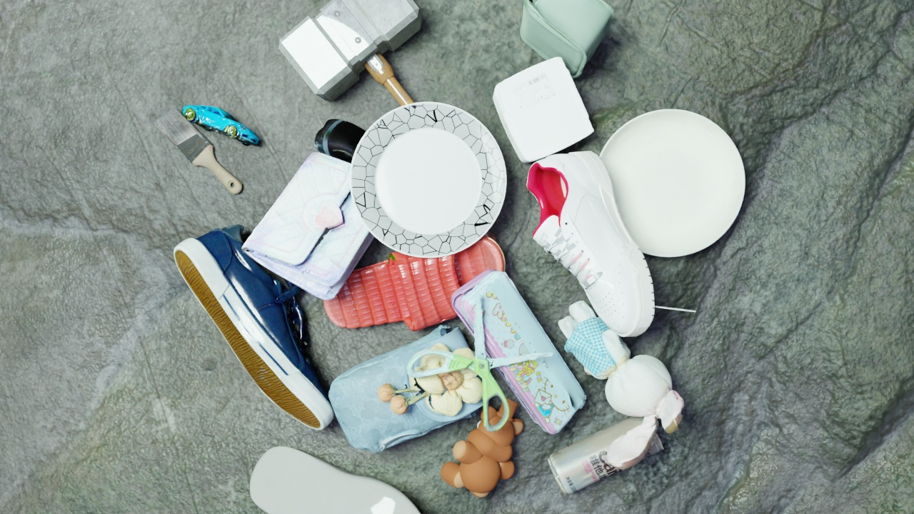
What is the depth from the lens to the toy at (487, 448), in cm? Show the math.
Edge pixels: (441, 477), (517, 404)
Physical size parallel to the image plane ~ 13.4 cm
Size in pixels = sqrt((517 - 441)**2 + (477 - 404)**2) = 105 px
Focal length ~ 660 px
Depth = focal length * physical size / size in pixels = 660 * 13.4 / 105 = 84.2 cm
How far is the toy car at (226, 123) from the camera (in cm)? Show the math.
Edge pixels: (182, 109), (261, 141)
Physical size parallel to the image plane ~ 11.3 cm
Size in pixels = sqrt((261 - 182)**2 + (141 - 109)**2) = 85 px
Depth = focal length * physical size / size in pixels = 660 * 11.3 / 85 = 87.7 cm
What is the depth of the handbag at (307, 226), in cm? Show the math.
Edge pixels: (349, 163), (272, 271)
Physical size parallel to the image plane ~ 16.5 cm
Size in pixels = sqrt((349 - 272)**2 + (271 - 163)**2) = 133 px
Depth = focal length * physical size / size in pixels = 660 * 16.5 / 133 = 81.9 cm
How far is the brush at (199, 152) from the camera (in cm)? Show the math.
Edge pixels: (165, 114), (240, 193)
Physical size parallel to the image plane ~ 14.7 cm
Size in pixels = sqrt((240 - 165)**2 + (193 - 114)**2) = 109 px
Depth = focal length * physical size / size in pixels = 660 * 14.7 / 109 = 89.0 cm
